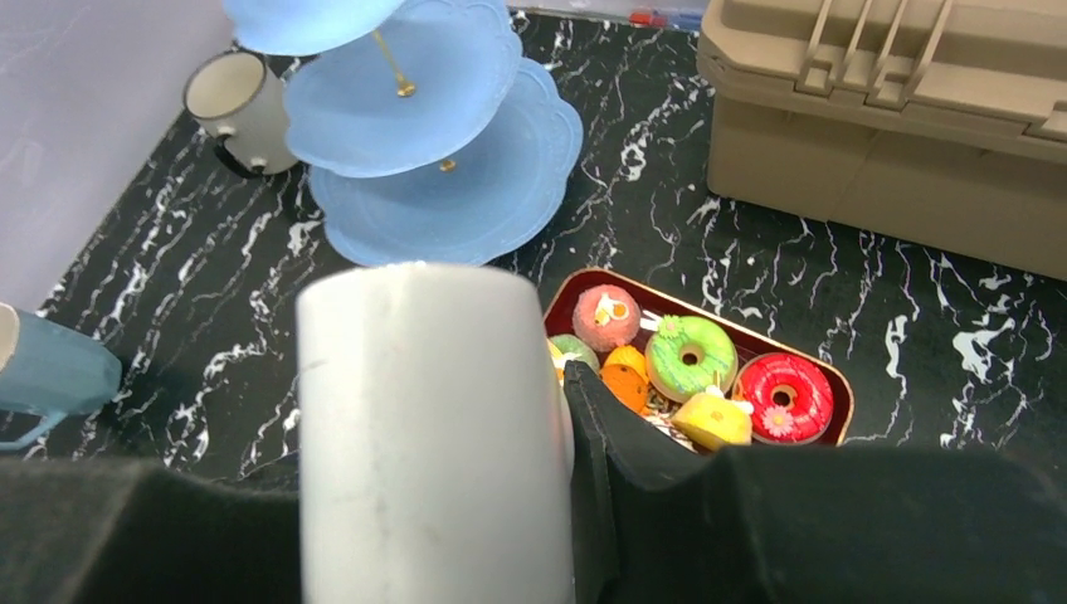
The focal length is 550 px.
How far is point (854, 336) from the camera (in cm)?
42.8
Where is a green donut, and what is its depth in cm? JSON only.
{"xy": [691, 352], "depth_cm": 43.0}
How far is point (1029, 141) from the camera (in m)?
0.290
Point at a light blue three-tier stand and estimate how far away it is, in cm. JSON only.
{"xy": [434, 126], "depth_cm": 41.2}
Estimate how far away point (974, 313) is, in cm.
41.9
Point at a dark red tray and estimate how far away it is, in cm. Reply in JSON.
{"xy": [754, 345], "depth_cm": 42.6}
